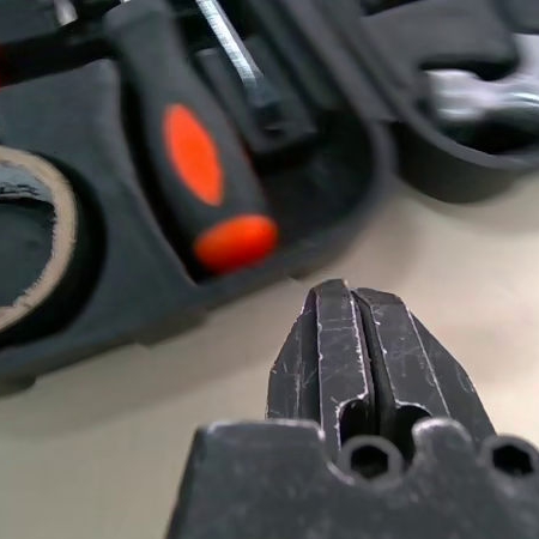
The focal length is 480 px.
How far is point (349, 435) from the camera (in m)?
0.065
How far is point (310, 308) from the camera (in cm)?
8.6
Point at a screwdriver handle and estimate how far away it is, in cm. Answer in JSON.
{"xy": [209, 185], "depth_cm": 12.6}
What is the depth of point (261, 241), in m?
0.124
